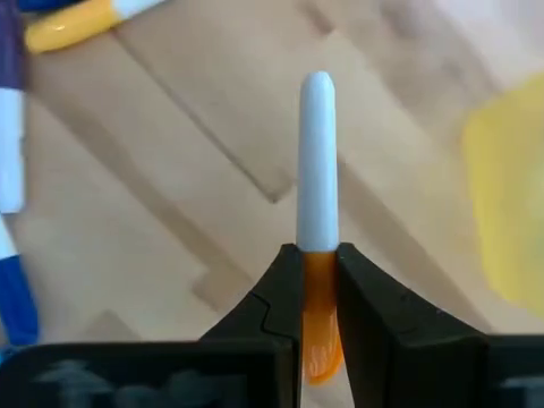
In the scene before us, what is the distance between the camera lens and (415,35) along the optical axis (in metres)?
0.20

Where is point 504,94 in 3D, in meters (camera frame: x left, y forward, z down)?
(-0.136, 0.208, -0.064)

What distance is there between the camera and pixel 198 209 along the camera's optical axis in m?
0.18

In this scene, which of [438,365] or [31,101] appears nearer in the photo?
[438,365]

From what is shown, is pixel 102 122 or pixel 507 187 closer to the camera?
pixel 102 122

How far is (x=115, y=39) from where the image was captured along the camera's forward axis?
171mm

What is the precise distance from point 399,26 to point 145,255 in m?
0.18

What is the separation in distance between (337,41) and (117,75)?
109 millimetres

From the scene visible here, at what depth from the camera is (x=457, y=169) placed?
20.2 cm

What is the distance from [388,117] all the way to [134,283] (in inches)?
5.99

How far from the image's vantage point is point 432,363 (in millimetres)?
48

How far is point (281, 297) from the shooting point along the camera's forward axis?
0.238 ft

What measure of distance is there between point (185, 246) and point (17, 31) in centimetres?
11.5

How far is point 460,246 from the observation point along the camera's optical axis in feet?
0.67

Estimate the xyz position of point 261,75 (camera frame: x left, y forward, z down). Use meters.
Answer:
(0.005, 0.183, -0.064)

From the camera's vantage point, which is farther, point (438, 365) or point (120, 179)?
point (120, 179)

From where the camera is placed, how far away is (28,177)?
0.542 ft

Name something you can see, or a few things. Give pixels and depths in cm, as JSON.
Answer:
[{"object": "white barrel", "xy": [316, 136], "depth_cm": 10.4}]
